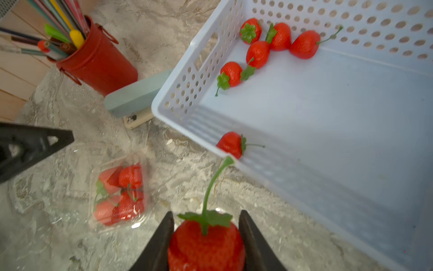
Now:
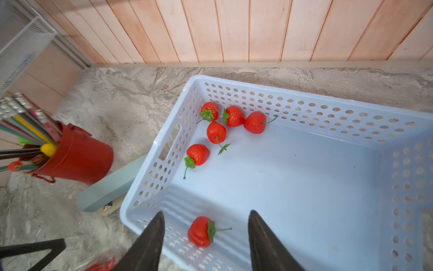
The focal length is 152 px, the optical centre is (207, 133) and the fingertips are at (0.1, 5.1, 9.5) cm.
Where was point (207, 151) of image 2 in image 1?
[243, 75]
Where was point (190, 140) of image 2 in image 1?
[225, 62]
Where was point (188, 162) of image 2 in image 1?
[221, 81]
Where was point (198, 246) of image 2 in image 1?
[229, 153]
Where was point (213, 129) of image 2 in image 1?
[253, 48]
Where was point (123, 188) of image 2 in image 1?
[152, 95]
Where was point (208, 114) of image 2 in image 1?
[250, 33]
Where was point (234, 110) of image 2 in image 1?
[282, 28]
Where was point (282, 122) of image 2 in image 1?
[338, 49]
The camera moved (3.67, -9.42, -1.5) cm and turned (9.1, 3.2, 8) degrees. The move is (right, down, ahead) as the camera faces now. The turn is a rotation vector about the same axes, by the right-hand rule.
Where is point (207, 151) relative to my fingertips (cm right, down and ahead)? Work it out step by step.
Same point in image 1: (243, 75)
Lens distortion: small, but non-square pixels can throw off triangulation
Estimated depth ~ 28.6 cm
Right of the camera ~ 0.0 cm
Down from the camera ~ 3.2 cm
From the fingertips = (right, down, depth) - fingertips = (0.0, 3.2, 28.6) - (0.1, 5.1, 9.5) = (-0.1, -1.9, 19.1) cm
If I closed now, would that point be between the fingertips? no
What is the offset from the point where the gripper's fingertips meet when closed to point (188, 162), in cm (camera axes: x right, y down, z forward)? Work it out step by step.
Same point in image 1: (221, 81)
Lens distortion: small, but non-square pixels can throw off triangulation
Estimated depth ~ 28.1 cm
Right of the camera ~ -3.6 cm
Down from the camera ~ 5.0 cm
From the fingertips = (right, down, depth) - fingertips = (-3.6, 5.0, 28.1) - (0.1, 5.1, 9.5) = (-3.7, -0.1, 18.6) cm
If I closed now, would that point be between the fingertips? no
